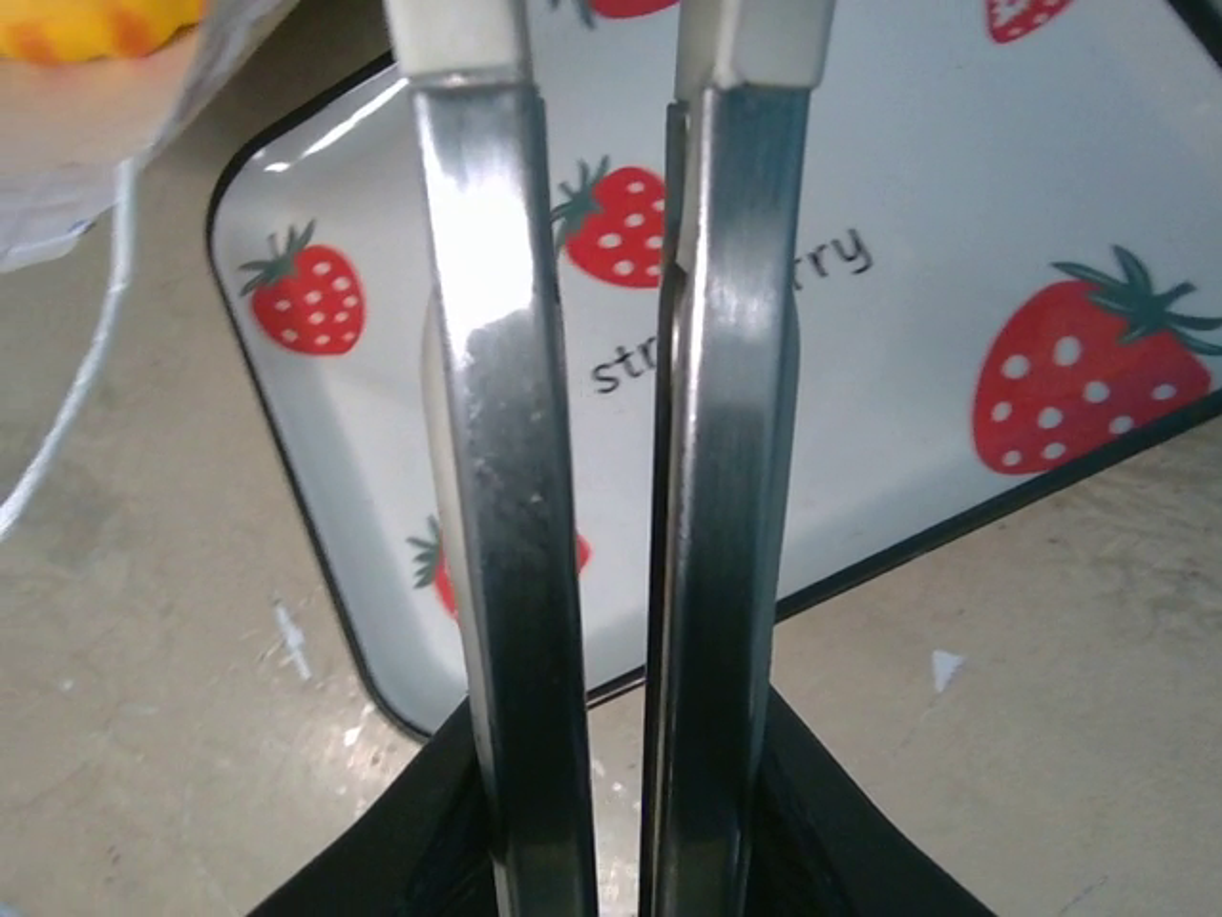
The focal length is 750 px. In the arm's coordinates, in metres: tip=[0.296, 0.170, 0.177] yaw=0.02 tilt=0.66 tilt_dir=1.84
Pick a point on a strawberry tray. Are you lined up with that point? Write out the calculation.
Strawberry tray: pixel (917, 191)
Going straight down, the gripper lands at: (622, 709)
Gap right in the picture ~ 0.075 m
Gap up in the picture ~ 0.149 m
Picture right, in the arm's axes = (cos(yaw), sin(yaw)) = (cos(0.02), sin(0.02)) = (1.000, 0.020)
Picture up, in the arm's axes = (-sin(yaw), cos(yaw)) = (-0.020, 1.000)
Move = gap right * picture right + gap up * picture up = 0.075 * (1.000, 0.020) + 0.149 * (-0.020, 1.000) = (0.072, 0.150) m
Target = tip + move = (0.296, 0.170) + (0.072, 0.150) = (0.368, 0.320) m
Length of the move = sqrt(0.072**2 + 0.150**2) = 0.166 m
Lined up (within 0.02 m)? 0.166 >= 0.02, so no
